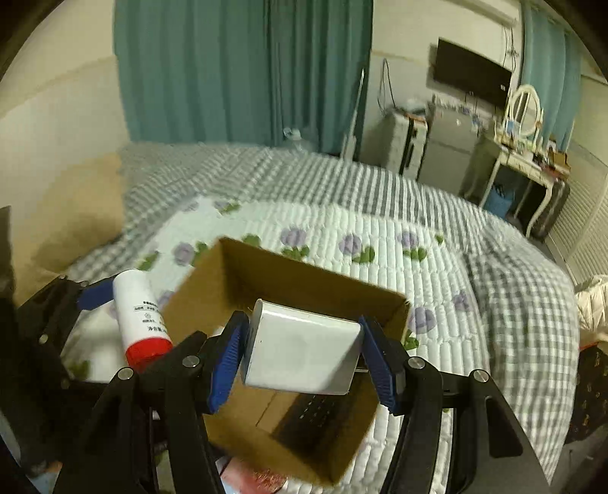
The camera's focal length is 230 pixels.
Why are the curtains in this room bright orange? They aren't orange; they're teal.
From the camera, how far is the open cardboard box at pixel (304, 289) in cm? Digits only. 25.8
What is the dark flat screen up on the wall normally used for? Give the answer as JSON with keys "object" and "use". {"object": "television", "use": "watching shows, films and other video"}
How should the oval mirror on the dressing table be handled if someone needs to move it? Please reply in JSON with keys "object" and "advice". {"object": "oval mirror", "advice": "Hold it by the frame with a steady grip, avoid pressing on the glass, and set it down gently so it doesn't break."}
